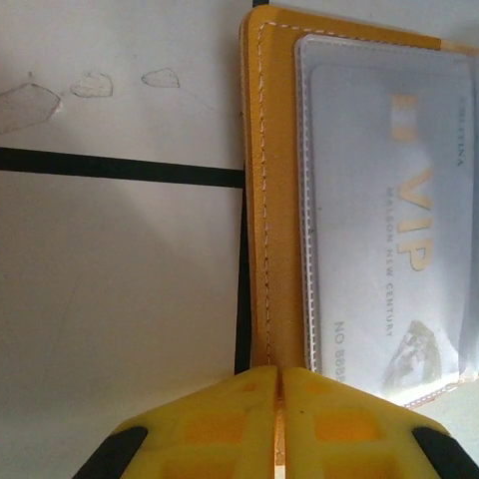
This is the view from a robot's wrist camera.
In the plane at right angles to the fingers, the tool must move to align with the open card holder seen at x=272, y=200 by 0.1 inches to the left and 1.7 inches up.
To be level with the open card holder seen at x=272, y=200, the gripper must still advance 0.4 inches.
